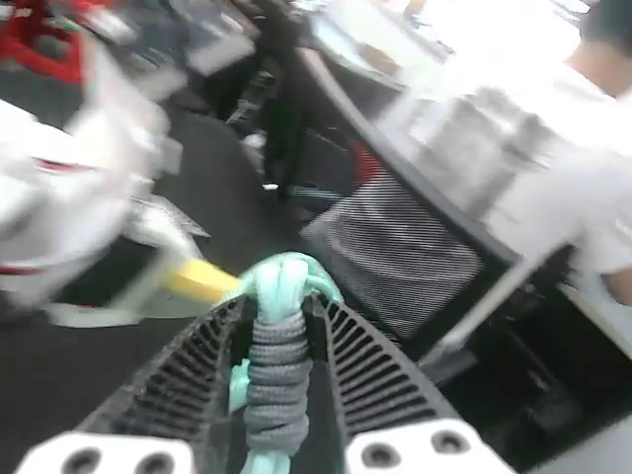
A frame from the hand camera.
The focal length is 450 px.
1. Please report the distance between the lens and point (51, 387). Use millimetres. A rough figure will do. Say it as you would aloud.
three hundred fourteen millimetres
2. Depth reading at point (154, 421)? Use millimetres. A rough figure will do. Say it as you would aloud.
seventy-seven millimetres
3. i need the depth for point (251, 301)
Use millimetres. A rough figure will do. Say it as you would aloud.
one hundred eighteen millimetres
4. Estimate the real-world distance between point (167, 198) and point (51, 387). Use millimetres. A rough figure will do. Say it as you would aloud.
two hundred eighty-one millimetres
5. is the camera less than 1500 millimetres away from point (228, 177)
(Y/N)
Y
